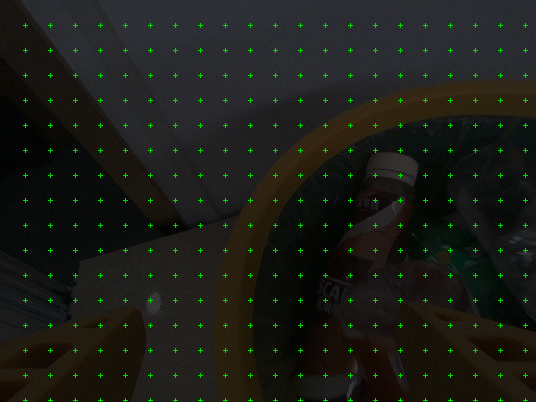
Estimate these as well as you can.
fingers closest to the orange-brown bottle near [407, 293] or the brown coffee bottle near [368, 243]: the orange-brown bottle
